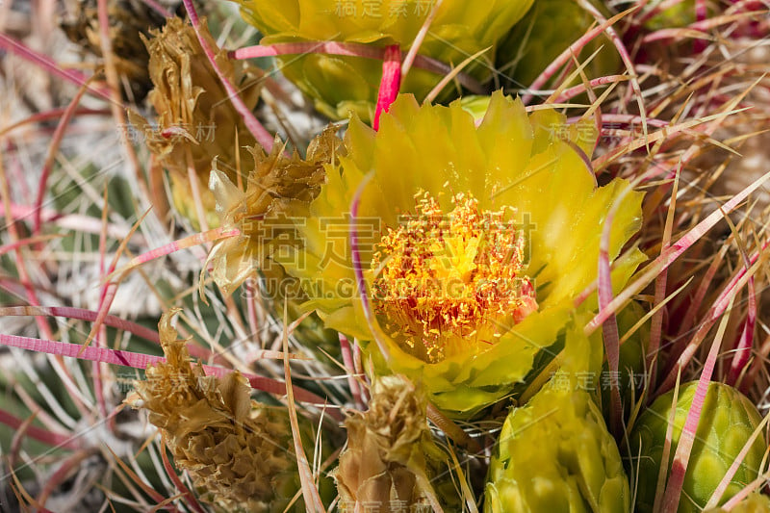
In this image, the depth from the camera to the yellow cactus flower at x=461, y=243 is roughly 6.4in.
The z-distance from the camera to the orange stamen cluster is 6.2in.
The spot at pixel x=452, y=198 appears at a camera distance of 6.4in.
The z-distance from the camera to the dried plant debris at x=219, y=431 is 5.8in.
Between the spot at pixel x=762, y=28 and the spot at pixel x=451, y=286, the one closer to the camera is the spot at pixel x=451, y=286.
